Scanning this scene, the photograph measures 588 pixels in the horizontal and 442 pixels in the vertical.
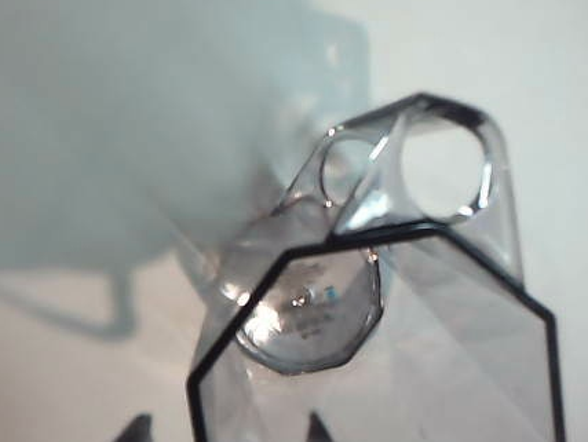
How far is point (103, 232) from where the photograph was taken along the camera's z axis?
0.718 feet

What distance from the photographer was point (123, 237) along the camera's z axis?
0.722ft

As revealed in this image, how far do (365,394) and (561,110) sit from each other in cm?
13.1

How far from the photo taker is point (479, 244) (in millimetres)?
240

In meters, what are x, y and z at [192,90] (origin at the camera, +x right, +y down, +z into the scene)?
(-0.036, -0.046, 0.216)

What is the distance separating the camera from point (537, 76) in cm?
23.3

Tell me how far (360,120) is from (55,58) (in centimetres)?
10.7

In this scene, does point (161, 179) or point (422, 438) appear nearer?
point (161, 179)

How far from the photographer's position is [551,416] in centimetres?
25.4

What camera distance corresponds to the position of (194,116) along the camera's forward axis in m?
0.22

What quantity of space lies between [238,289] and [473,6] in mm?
134

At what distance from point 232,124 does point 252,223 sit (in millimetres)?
36

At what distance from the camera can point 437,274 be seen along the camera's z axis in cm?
23.9

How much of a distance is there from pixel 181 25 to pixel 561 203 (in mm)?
157

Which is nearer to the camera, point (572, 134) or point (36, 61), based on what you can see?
point (36, 61)

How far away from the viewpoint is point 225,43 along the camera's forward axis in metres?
0.21

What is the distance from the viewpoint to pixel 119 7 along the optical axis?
8.20 inches

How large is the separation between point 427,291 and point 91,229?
125mm

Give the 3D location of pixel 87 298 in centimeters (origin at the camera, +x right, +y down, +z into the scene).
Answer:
(-7.3, 2.7, 22.2)

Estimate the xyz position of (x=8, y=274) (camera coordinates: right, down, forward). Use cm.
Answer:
(-9.8, 1.8, 21.7)

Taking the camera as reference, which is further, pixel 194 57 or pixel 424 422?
pixel 424 422
